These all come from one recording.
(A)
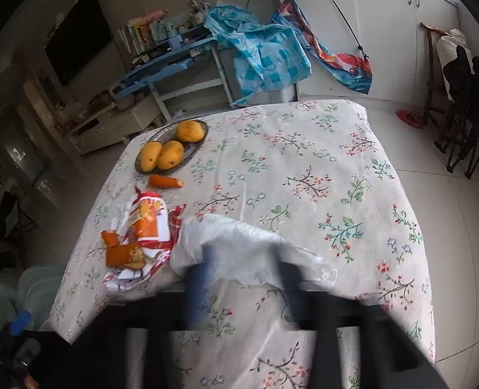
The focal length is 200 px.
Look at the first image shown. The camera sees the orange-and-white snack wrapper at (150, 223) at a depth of 210 millimetres.
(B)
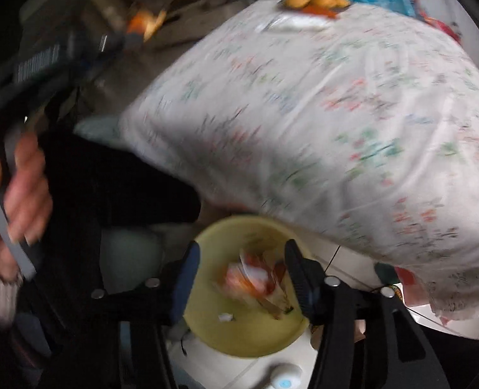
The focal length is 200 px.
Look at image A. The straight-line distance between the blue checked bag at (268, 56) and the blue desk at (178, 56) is 487 millimetres.
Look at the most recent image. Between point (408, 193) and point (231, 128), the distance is 121 millimetres.
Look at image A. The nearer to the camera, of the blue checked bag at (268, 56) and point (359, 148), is point (359, 148).
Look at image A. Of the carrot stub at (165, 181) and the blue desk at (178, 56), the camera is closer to the carrot stub.
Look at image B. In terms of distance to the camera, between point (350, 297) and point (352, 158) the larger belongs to point (352, 158).
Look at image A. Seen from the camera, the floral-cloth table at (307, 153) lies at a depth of 254 millimetres.
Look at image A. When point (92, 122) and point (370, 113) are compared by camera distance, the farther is point (92, 122).
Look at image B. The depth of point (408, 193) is 75 millimetres.
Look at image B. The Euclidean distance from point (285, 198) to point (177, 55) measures 2032 millimetres.
